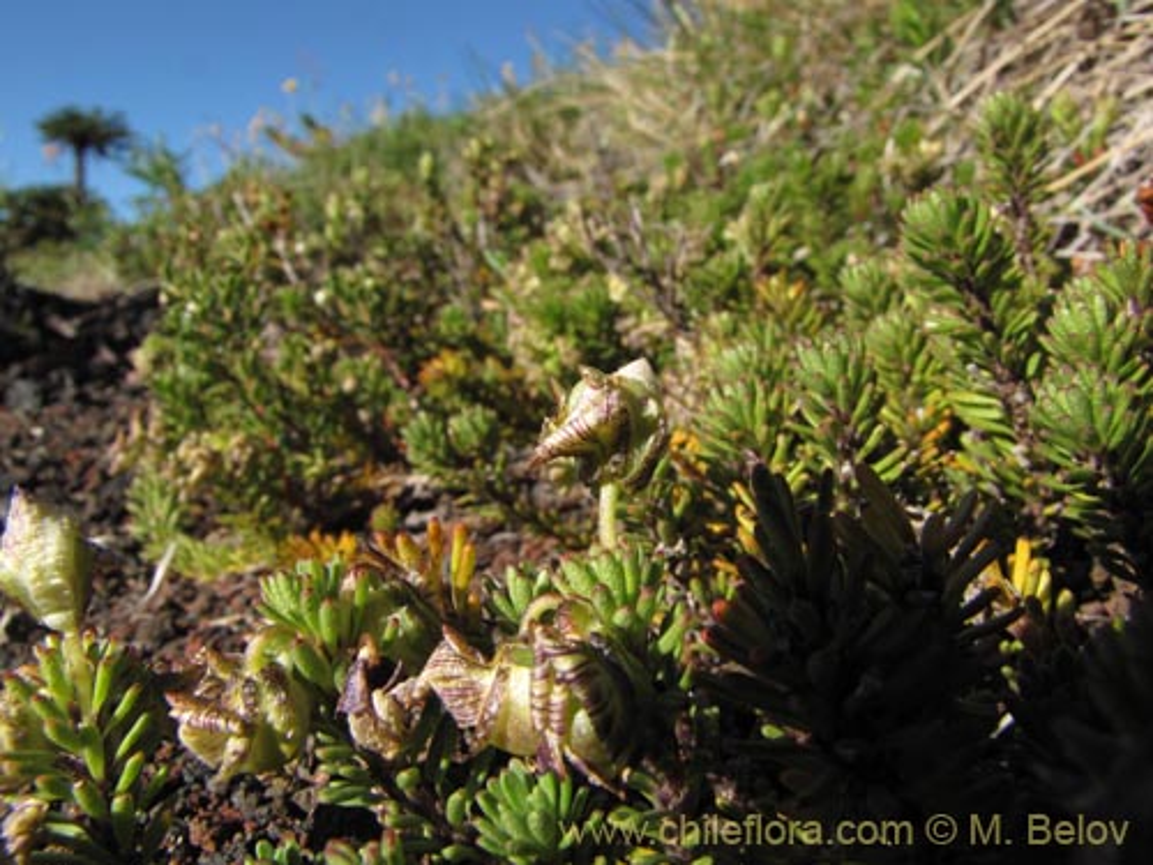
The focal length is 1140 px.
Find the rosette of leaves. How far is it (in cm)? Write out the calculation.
Pixel: (863, 653)
Edges: (762, 464), (914, 815)
Apparent span = √((914 − 762)² + (815 − 464)²) = 382 px
Actual span ≈ 4.7 cm
Distance from the camera = focal length × actual span ÷ apparent span = 1140 × 4.7 ÷ 382 = 14.0 cm
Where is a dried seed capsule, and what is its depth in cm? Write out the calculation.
Pixel: (609, 425)
Edges: (531, 467), (658, 390)
Apparent span = √((658 − 531)² + (467 − 390)²) = 149 px
Actual span ≈ 2.0 cm
Distance from the camera = focal length × actual span ÷ apparent span = 1140 × 2.0 ÷ 149 = 15.3 cm
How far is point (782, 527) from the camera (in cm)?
14.1
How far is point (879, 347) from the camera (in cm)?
22.1
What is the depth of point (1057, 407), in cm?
17.7
